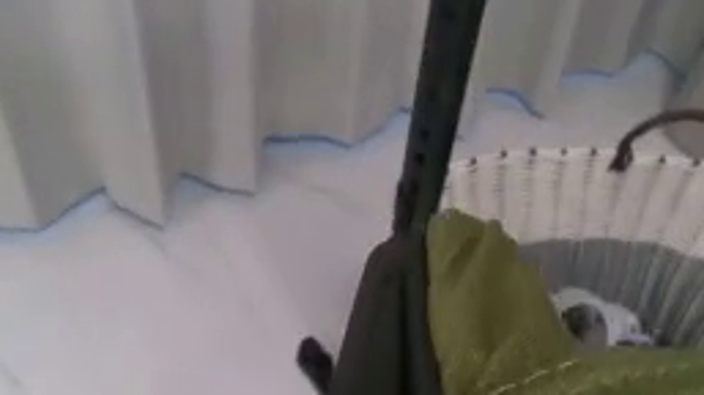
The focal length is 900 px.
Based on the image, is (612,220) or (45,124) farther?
(45,124)

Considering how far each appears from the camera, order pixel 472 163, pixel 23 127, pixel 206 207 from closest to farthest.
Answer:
pixel 472 163, pixel 23 127, pixel 206 207

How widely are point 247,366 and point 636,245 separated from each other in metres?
0.588

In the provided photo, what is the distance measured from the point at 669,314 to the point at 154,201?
817mm

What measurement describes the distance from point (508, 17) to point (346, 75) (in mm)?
318

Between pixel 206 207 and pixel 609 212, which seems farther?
pixel 206 207

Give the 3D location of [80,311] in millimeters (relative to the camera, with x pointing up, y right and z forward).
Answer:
(-178, -419, 1367)

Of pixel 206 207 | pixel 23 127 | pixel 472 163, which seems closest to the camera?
pixel 472 163

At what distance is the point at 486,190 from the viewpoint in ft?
3.394

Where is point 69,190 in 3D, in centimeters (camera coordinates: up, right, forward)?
(0.8, -46.4, 147.5)

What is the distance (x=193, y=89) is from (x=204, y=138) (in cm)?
10.7

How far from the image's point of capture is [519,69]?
1.754 m

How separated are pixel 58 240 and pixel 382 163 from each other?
23.29 inches

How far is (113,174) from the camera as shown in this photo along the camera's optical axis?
147.1 centimetres

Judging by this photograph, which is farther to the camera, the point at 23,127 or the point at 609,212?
the point at 23,127

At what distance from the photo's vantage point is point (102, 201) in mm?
1538

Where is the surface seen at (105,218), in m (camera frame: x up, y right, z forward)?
(-0.038, -0.418, 1.515)

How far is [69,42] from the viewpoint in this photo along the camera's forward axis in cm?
130.5

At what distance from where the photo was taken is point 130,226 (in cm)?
150.5

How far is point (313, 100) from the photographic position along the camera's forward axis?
5.259ft

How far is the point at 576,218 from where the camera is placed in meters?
1.074

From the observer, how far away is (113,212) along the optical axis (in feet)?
5.010

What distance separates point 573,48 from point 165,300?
968mm
